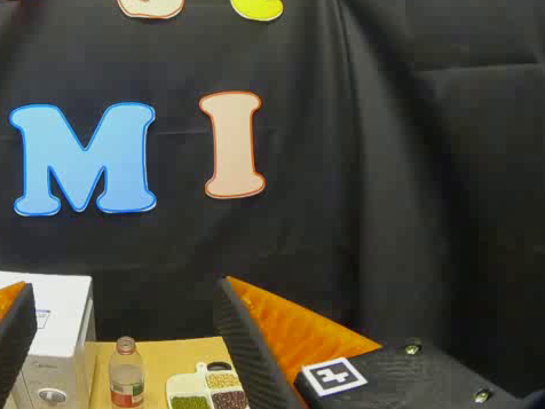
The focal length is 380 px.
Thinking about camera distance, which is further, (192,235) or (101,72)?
(192,235)

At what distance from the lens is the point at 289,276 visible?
41.56 inches

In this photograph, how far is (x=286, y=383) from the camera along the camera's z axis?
0.09 metres

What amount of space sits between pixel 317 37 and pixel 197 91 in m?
0.44

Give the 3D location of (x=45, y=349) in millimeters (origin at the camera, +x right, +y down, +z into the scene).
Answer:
(-274, 244, 398)

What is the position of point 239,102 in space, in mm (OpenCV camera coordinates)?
(-77, -296, 919)

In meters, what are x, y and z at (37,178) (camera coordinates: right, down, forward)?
(-0.535, -0.054, 0.718)

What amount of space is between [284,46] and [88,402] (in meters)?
1.09

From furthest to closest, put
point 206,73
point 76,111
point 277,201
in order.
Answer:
point 277,201, point 206,73, point 76,111

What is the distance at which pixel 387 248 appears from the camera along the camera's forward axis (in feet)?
3.04

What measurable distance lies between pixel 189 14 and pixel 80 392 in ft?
3.26

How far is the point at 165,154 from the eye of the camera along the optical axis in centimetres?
85.3

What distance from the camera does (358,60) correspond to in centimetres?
98.4

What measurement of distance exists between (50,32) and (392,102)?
899 mm

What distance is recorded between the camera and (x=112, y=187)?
808 mm

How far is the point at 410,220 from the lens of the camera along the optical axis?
876 mm

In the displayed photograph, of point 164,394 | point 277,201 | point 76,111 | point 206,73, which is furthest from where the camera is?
point 277,201

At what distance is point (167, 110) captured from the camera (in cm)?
84.0

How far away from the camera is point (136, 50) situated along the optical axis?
0.78 meters

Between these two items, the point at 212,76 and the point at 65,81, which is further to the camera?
the point at 212,76

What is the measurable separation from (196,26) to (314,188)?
59.4 centimetres

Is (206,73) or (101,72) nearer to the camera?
(101,72)

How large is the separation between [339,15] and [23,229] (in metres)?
1.14
